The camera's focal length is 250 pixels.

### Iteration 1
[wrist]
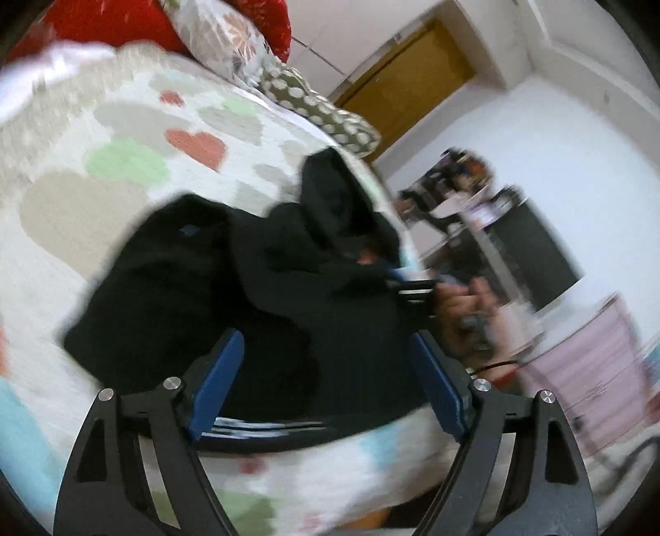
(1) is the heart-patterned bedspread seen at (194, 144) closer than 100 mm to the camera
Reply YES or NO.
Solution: NO
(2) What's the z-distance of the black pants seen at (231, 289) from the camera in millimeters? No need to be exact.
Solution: 179 mm

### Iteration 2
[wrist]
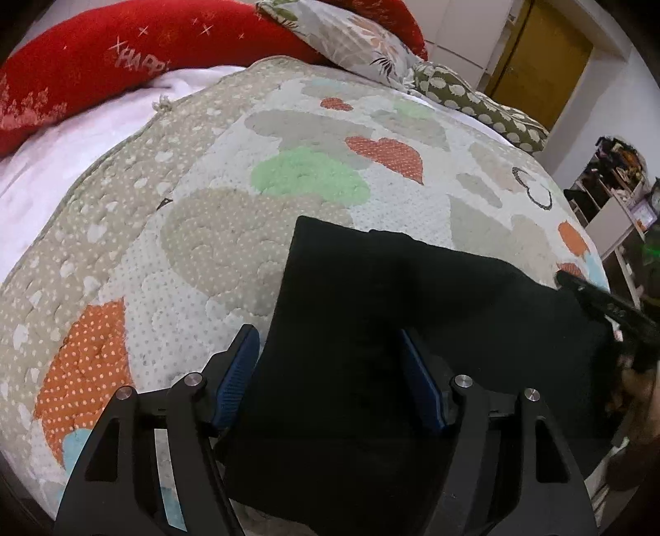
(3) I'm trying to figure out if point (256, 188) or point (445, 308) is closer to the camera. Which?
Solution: point (445, 308)
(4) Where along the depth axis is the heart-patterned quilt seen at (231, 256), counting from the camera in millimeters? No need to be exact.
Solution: 140 mm
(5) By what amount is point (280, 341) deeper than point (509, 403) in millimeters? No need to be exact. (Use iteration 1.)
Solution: 130 mm
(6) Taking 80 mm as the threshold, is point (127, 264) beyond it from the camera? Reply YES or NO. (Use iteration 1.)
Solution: YES
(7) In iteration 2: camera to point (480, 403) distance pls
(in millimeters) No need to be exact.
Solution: 59 mm
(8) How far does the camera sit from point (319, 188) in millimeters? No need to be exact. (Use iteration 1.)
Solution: 331 mm
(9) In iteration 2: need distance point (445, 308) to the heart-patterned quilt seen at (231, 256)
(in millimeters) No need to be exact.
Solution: 129 mm
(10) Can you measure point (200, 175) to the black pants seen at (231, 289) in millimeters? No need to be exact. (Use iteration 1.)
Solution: 149 mm
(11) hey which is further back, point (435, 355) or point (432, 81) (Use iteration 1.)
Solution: point (432, 81)
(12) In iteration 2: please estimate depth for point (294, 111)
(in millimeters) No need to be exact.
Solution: 268 mm
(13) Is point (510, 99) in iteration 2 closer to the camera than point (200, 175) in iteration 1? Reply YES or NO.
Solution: NO
